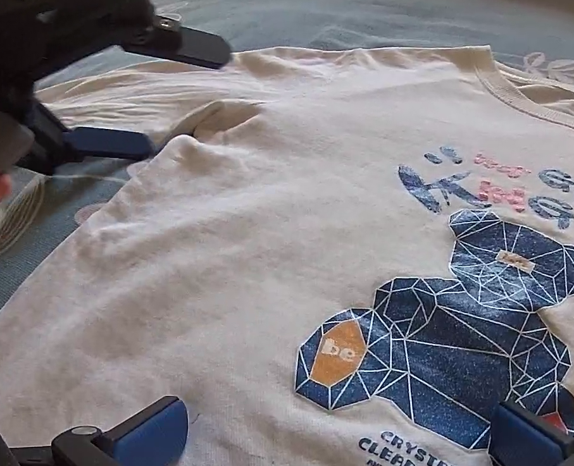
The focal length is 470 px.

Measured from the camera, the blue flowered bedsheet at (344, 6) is 48.6 cm away.
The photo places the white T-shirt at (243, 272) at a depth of 19.8 cm.
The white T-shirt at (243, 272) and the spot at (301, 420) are 7.3 cm apart.
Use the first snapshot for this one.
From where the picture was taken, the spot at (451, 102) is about 29.1 cm away.
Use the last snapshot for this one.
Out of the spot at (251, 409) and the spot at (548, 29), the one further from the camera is the spot at (548, 29).
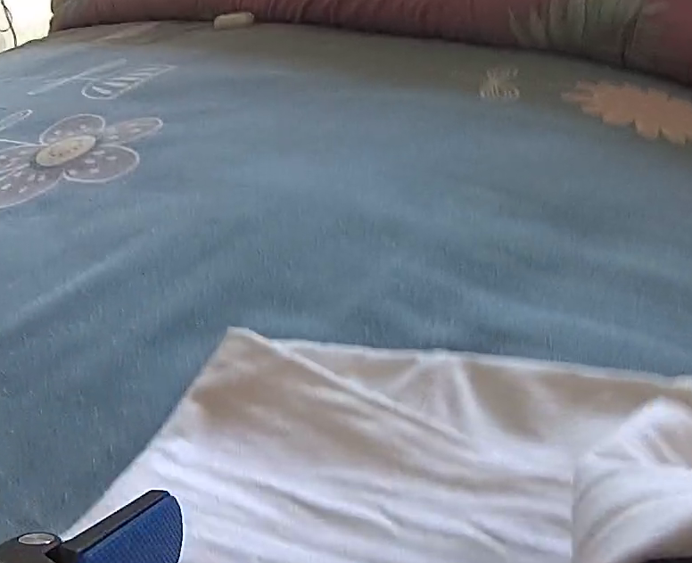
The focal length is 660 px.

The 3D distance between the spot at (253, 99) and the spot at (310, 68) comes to 10.8 cm.
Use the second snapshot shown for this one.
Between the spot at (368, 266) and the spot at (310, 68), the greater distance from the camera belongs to the spot at (310, 68).
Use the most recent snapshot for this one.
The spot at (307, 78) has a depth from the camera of 60.0 cm.
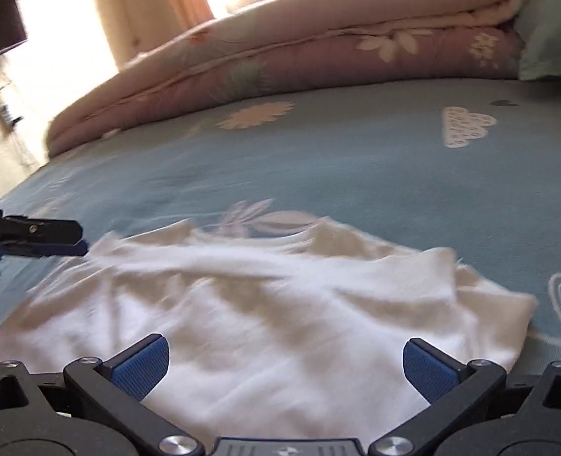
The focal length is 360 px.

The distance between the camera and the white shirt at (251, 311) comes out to 22.8 cm.
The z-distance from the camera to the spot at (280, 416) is 15.3 cm.
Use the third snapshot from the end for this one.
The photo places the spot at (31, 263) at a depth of 23.2 cm.
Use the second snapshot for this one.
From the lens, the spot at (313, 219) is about 35.0 cm away.
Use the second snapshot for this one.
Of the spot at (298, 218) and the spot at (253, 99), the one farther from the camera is the spot at (253, 99).
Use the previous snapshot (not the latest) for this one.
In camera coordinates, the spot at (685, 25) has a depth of 57.3 cm.
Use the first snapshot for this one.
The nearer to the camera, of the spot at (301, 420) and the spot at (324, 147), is the spot at (301, 420).
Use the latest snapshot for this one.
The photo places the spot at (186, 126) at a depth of 77.2 cm.
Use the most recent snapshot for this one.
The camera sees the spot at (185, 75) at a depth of 87.1 cm.
